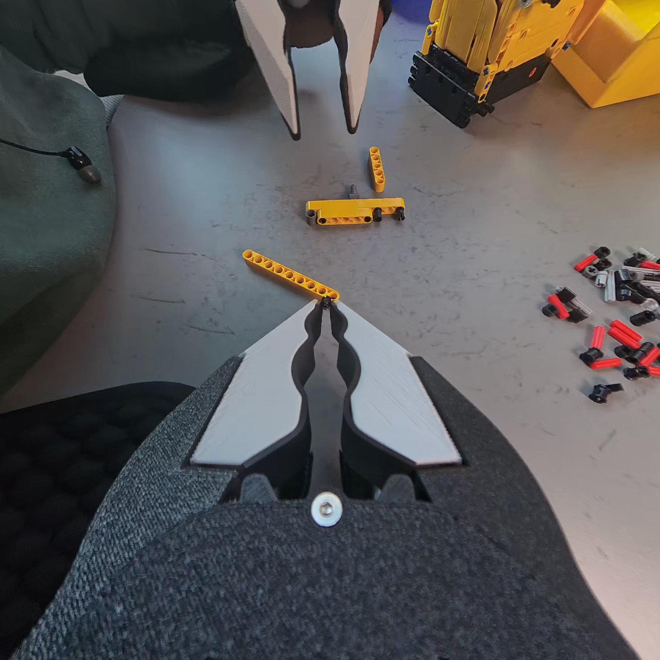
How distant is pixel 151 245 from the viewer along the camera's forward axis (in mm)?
197

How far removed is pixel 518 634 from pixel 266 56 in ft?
0.756

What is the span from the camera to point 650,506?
0.448ft

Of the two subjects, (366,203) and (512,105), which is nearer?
(366,203)

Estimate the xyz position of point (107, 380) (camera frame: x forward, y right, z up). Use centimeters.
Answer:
(16.3, -13.1, -2.9)

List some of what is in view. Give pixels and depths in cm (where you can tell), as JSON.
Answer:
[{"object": "small black pin", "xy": [325, 302]}, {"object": "long yellow beam", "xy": [288, 275], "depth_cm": 18.2}]

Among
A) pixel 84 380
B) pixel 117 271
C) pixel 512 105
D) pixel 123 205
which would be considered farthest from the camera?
pixel 512 105

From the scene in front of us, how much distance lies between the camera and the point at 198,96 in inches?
9.58

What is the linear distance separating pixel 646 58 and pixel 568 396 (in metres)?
0.261

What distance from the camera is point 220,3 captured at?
22.7 cm

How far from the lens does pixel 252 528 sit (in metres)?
0.049

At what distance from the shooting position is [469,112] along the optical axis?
22.4cm

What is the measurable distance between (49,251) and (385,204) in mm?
205

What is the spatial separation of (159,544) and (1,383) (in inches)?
7.61

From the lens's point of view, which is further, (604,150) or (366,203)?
(604,150)

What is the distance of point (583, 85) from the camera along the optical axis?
23.8 cm

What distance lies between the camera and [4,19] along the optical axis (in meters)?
0.216

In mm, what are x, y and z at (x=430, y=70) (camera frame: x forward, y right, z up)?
(231, 84, 217)
